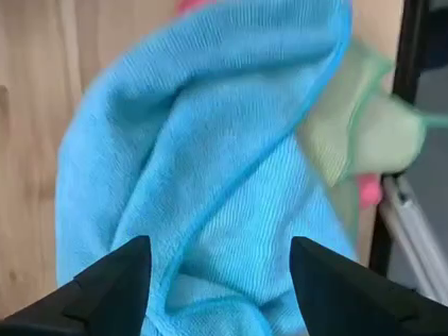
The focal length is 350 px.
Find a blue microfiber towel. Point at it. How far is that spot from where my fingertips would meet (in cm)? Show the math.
Where the fingertips would meet: at (225, 254), depth ≈ 11.0 cm
Blue microfiber towel: at (187, 173), depth ≈ 17.3 cm
Ahead = object depth − fingertip depth = 17.3 − 11.0 = 6.3 cm
Right of the fingertips ≈ -1.3 cm
Down from the fingertips ≈ -2.9 cm
Distance = √(ahead² + right² + down²) = √(6.3² + (-1.3)² + (-2.9)²) = 7.1 cm
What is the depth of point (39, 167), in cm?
22.8
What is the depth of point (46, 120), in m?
0.222
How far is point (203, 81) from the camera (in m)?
0.182
